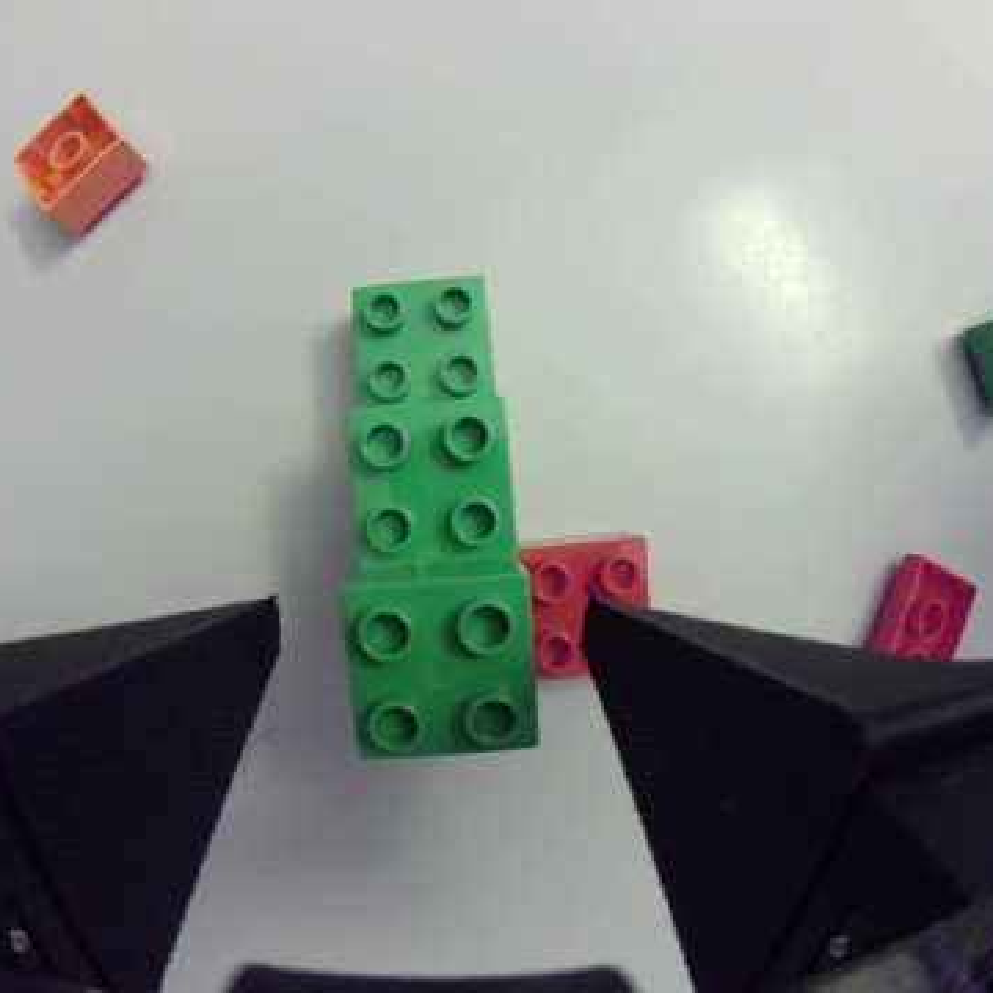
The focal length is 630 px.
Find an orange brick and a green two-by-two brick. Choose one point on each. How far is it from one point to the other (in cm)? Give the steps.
Orange brick: pixel (78, 164), depth ≈ 15.1 cm
Green two-by-two brick: pixel (434, 602), depth ≈ 10.5 cm
Offset across the image ≈ 15.1 cm
Depth offset = 15.1 − 10.5 = 4.6 cm
Distance = √(offset across the image² + depth offset²) = √(15.1² + 4.6²) = 15.8 cm
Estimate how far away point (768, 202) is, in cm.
15.8
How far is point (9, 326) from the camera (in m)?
0.169
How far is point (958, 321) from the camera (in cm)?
15.1
